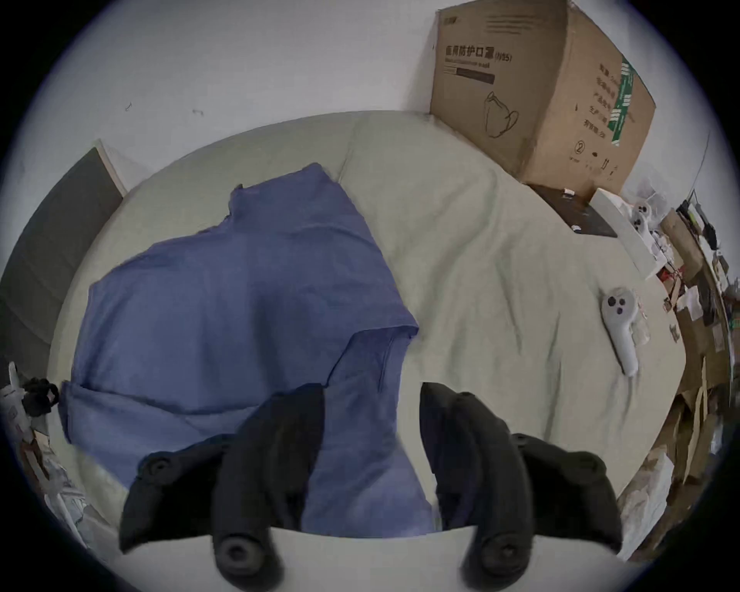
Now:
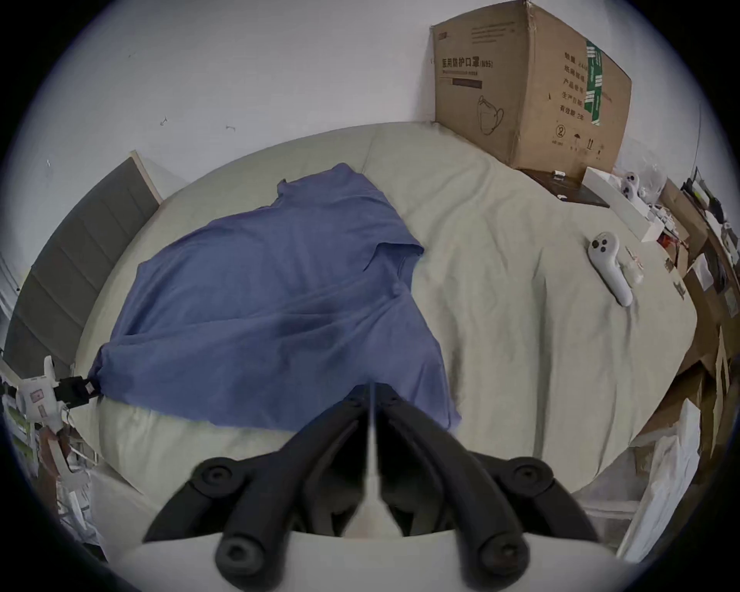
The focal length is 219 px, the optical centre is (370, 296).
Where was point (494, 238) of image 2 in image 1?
[507, 301]
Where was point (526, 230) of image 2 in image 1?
[543, 284]
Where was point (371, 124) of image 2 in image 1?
[357, 111]
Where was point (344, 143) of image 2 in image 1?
[322, 134]
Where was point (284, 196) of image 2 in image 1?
[235, 213]
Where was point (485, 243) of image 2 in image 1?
[496, 309]
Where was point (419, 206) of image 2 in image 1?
[412, 243]
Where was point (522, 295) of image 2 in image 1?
[533, 390]
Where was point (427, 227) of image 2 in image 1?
[422, 282]
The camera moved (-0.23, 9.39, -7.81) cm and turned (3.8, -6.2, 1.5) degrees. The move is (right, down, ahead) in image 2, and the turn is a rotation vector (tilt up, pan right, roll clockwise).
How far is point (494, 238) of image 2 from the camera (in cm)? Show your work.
Match in image 1: (507, 301)
Lens distortion: too large to triangulate
Depth by eye ≈ 26.6 cm
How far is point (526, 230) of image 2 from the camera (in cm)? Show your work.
Match in image 1: (543, 284)
Lens distortion: too large to triangulate
Depth by eye ≈ 27.3 cm
